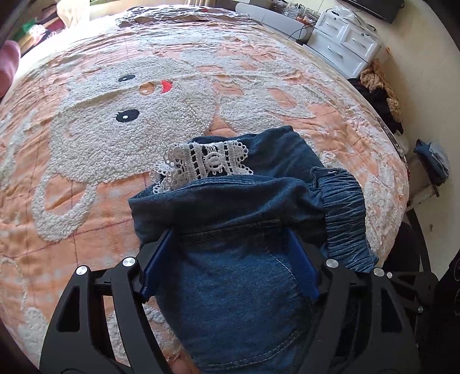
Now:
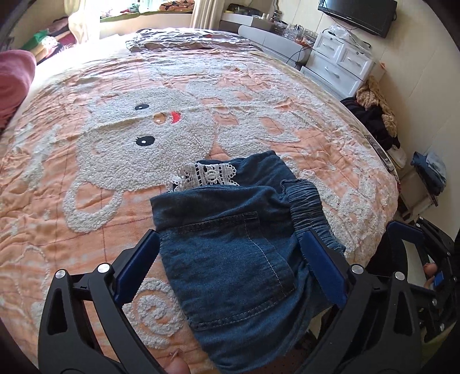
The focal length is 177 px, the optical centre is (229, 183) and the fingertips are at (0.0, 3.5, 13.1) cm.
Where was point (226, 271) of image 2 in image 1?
[242, 304]
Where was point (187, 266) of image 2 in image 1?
[189, 295]
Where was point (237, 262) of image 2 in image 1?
[257, 290]
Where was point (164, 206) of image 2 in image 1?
[147, 214]
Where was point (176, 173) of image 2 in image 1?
[164, 158]
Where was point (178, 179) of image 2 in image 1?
[167, 168]
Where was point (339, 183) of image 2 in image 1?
[360, 168]
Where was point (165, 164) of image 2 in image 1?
[151, 143]
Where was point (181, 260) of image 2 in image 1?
[181, 287]
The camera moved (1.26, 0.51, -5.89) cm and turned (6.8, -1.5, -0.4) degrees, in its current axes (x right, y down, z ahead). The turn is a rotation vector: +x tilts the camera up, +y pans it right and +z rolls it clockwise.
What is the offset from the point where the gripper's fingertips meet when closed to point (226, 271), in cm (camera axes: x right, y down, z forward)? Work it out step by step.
Same point in image 1: (242, 304)
Lens distortion: too large to triangulate
Estimated depth ≈ 13.5 cm
Right of the camera ≈ -0.3 cm
Down from the camera ≈ 7.3 cm
Offset = (right, down, depth) - fingertips = (-0.3, 7.3, 13.5) - (0.0, 3.5, 13.1) = (-0.3, 3.8, 0.4) cm
Between the fingers? no
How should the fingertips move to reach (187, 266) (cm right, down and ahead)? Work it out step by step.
Same point in image 1: (189, 295)
Lens distortion: too large to triangulate
Estimated depth ≈ 13.8 cm
Right of the camera ≈ -3.6 cm
Down from the camera ≈ 7.1 cm
Offset = (right, down, depth) - fingertips = (-3.6, 7.1, 13.8) - (0.0, 3.5, 13.1) = (-3.6, 3.6, 0.7) cm
Between the fingers? no
